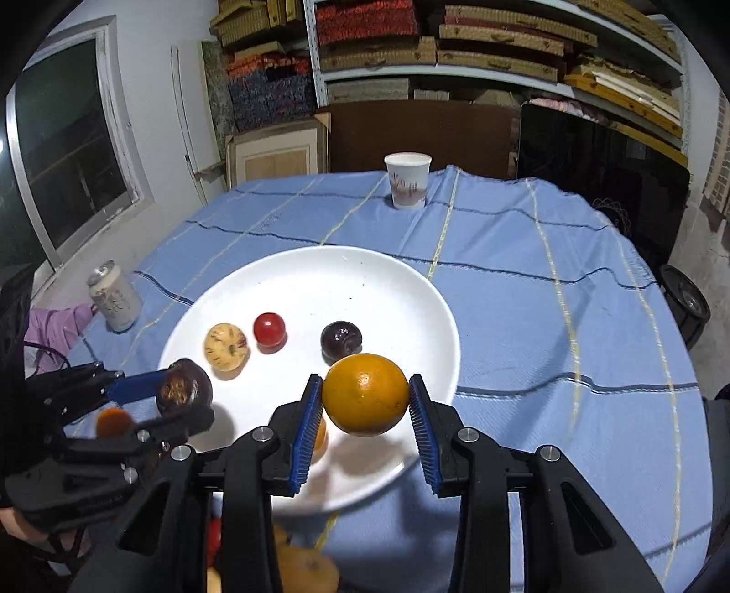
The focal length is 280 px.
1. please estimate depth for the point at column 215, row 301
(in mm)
267 mm.
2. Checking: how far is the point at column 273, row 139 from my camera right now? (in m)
1.184 m.
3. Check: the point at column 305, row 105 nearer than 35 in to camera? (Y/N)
N.
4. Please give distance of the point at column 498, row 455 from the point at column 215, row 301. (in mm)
286 mm.
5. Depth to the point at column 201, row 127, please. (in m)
1.100 m.
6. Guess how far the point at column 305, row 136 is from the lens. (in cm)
114.2 cm.
